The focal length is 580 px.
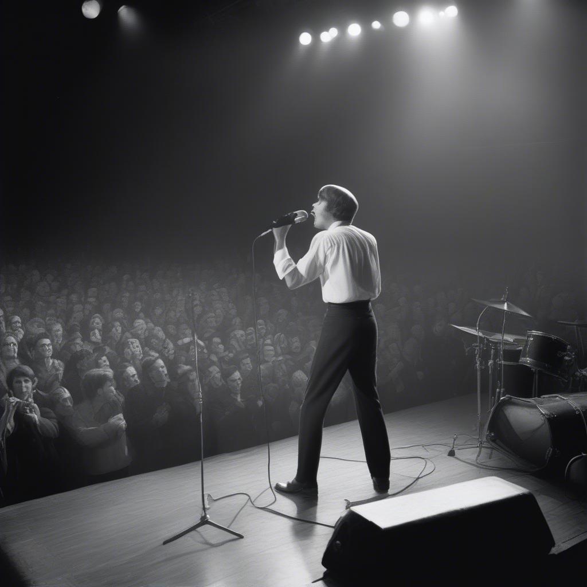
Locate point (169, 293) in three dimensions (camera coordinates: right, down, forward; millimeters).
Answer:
(-839, 2, 3891)

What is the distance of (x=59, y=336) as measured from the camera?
131 inches

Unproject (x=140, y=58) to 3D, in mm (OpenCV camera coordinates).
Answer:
(-1108, -1702, 4172)

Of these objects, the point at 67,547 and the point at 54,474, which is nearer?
the point at 67,547

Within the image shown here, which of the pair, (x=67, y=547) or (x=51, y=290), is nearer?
(x=67, y=547)

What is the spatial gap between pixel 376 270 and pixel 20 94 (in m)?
2.47

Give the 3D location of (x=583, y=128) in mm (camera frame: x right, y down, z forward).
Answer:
(2863, -1628, 5684)

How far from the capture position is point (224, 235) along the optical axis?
14.4 feet

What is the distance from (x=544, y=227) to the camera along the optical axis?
19.8ft

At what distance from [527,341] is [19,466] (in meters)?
2.77

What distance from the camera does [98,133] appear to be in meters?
3.86

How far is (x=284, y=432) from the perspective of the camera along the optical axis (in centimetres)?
369

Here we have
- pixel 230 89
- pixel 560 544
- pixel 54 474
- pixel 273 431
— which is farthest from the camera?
pixel 230 89

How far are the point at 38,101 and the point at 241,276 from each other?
1761mm

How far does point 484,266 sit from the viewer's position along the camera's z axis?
5504 millimetres

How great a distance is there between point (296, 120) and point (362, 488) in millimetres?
3269

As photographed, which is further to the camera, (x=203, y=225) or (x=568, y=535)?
(x=203, y=225)

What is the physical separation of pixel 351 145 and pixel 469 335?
197 cm

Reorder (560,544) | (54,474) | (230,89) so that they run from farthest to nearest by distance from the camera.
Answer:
(230,89) → (54,474) → (560,544)

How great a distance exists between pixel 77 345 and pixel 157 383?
504 millimetres

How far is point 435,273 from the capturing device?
17.1 ft

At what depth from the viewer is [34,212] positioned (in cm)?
351

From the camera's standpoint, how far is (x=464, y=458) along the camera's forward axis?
3.15 metres
